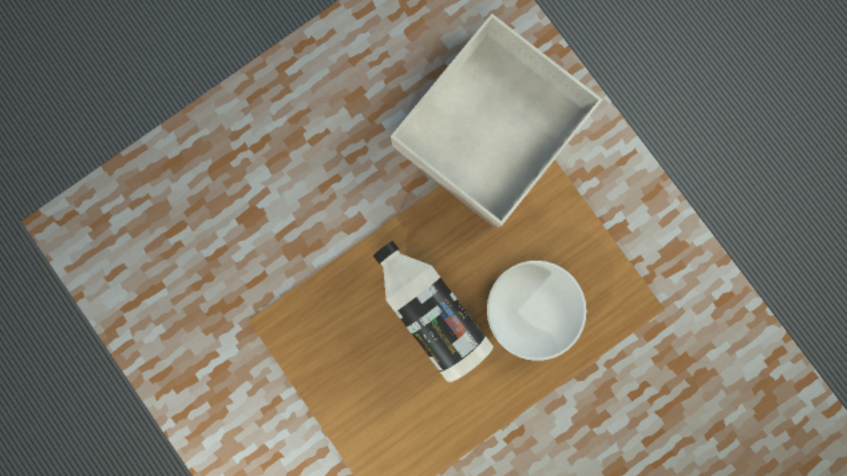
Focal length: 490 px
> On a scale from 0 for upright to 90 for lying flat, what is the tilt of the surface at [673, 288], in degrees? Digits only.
90
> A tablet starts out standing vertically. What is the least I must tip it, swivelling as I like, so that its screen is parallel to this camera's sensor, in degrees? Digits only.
86
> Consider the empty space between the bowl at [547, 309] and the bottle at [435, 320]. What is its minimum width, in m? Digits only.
0.01
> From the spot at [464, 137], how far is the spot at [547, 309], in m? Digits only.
0.24
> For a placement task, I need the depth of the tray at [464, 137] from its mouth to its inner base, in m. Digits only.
0.04
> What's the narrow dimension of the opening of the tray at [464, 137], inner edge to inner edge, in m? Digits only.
0.16
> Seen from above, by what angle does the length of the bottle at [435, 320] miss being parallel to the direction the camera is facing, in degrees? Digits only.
42
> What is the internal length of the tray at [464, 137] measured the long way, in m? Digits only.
0.19
